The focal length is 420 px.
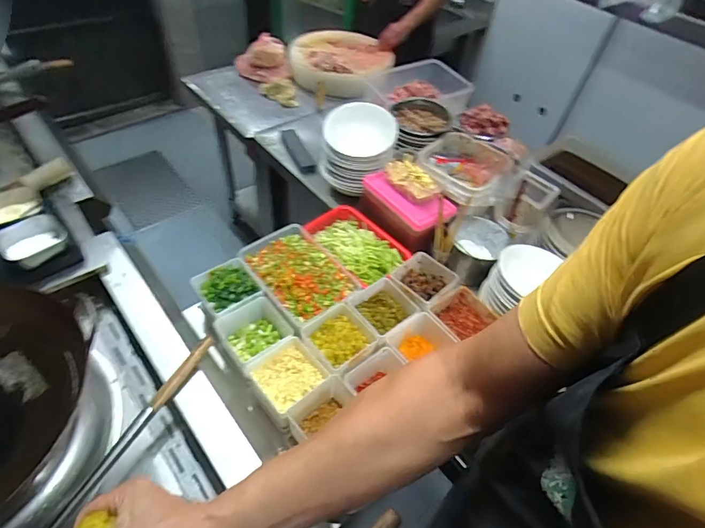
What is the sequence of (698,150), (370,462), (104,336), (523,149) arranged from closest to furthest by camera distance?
(698,150), (370,462), (104,336), (523,149)

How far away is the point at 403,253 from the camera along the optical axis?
3.333 ft

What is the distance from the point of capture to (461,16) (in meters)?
2.271

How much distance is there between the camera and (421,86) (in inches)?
62.43

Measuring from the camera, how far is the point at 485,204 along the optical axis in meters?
1.045

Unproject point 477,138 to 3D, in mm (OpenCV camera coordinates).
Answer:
(427, -431, 1445)

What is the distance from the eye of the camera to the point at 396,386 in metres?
0.399

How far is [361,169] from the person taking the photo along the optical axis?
1.134 metres

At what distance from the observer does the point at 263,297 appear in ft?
2.810

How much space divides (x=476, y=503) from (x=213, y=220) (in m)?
1.976

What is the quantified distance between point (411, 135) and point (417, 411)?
92.0 cm

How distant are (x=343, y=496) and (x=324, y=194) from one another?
39.01 inches

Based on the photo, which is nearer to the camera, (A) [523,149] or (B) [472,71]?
(A) [523,149]

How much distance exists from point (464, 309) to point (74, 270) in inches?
32.34

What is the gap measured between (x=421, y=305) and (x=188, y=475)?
52.5 cm

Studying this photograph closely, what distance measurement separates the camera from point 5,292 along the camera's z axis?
0.735 m

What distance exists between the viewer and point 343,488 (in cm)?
37.0

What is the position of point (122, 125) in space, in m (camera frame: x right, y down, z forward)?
(-1.363, -0.820, 2.504)

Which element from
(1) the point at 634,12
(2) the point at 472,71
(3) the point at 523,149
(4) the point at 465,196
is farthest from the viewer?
(2) the point at 472,71

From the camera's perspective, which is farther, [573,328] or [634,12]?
[634,12]

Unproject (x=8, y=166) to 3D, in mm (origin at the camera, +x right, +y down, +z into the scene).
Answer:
(-950, -269, 1164)

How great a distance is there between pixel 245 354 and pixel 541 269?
2.174 ft

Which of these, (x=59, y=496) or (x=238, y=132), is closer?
(x=59, y=496)
